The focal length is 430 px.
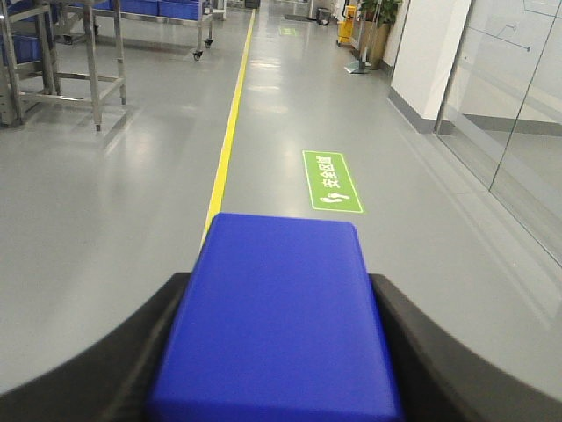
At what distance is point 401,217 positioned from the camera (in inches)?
87.17

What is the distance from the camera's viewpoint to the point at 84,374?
74 mm

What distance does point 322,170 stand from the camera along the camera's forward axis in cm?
259.4

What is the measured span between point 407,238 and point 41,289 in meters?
1.517

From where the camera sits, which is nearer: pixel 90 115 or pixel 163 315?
pixel 163 315

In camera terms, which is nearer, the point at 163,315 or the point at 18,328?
the point at 163,315

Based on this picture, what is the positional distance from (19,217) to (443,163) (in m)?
2.447

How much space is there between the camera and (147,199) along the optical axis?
6.885ft

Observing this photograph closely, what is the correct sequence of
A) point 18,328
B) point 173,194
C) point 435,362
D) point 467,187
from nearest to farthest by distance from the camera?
1. point 435,362
2. point 18,328
3. point 173,194
4. point 467,187

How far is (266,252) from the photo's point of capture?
135 mm

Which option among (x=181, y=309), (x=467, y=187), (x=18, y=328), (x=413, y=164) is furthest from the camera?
(x=413, y=164)

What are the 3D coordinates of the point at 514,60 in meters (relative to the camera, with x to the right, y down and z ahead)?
(1.302, -0.766, 2.454)

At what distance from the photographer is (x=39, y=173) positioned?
2.198 meters

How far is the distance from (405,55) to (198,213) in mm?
2588

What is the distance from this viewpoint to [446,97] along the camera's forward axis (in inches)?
126.43

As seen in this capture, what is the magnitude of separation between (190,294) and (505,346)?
5.564ft

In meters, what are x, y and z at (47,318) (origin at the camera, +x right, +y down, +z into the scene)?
(-0.742, 0.387, 1.402)

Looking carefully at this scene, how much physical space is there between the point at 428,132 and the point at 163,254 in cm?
241.8

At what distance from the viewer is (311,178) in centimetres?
248.3

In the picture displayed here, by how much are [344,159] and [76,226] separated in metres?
1.608

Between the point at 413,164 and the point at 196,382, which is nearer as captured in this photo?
the point at 196,382

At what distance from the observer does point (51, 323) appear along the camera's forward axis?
54.59 inches

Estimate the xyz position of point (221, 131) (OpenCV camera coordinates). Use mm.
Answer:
(-402, -449, 2968)
